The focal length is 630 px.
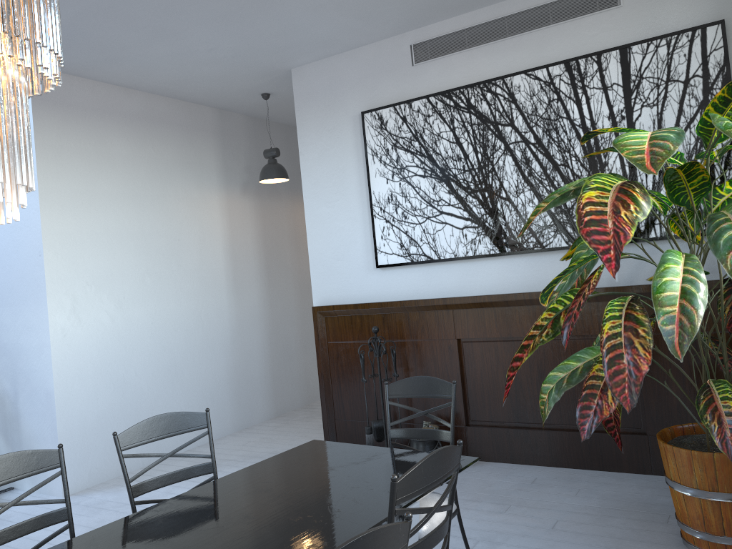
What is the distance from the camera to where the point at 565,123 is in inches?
169

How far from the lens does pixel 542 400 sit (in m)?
3.29

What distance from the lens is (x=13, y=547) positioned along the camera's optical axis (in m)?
3.88

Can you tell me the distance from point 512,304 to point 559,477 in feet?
3.89

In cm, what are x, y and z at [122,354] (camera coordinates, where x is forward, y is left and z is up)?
(533, 205, -89)

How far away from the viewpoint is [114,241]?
212 inches

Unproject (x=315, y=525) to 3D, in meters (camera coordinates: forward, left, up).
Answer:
(1.99, 0.16, -0.87)

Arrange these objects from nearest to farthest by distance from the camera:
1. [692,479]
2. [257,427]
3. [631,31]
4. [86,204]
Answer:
1. [692,479]
2. [631,31]
3. [86,204]
4. [257,427]

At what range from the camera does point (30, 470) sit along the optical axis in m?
2.29

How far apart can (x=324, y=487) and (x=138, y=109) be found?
175 inches

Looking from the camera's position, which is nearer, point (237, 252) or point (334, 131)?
point (334, 131)

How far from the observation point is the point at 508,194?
4519 millimetres

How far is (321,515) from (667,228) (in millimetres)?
2014

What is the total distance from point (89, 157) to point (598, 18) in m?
4.05

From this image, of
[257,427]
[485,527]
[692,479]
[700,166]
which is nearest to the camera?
[700,166]

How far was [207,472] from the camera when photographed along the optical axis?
8.93ft

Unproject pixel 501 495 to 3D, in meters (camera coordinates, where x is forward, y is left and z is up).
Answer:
(3.96, -0.85, -1.54)

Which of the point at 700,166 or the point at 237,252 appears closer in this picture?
the point at 700,166

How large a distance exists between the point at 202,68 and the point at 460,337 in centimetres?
307

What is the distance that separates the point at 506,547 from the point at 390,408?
191 centimetres

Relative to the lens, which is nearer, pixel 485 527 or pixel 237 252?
pixel 485 527

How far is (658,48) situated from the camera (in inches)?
157

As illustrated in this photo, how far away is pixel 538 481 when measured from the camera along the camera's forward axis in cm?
414
